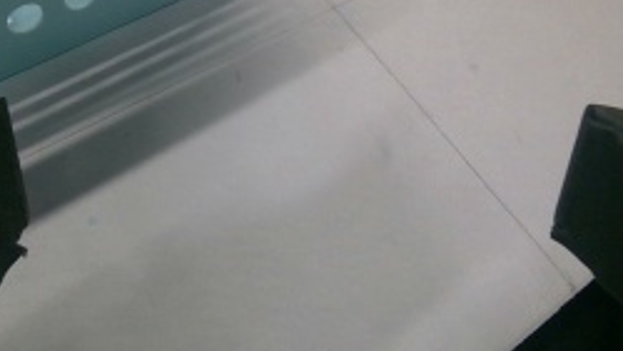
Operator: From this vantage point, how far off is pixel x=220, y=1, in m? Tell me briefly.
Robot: Pixel x=220, y=1 appears at a camera distance of 0.167m.
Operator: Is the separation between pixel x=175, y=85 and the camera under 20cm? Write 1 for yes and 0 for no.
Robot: 1
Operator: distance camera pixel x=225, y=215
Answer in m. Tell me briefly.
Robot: The distance between the lens and pixel x=225, y=215 is 0.138m.
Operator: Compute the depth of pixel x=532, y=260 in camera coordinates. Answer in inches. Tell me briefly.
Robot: From the viewpoint of this photo, pixel x=532, y=260 is 6.0in away.
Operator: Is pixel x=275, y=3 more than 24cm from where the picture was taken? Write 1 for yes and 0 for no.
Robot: 0
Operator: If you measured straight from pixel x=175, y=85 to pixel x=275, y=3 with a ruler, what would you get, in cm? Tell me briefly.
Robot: Pixel x=175, y=85 and pixel x=275, y=3 sit about 4.5cm from each other.
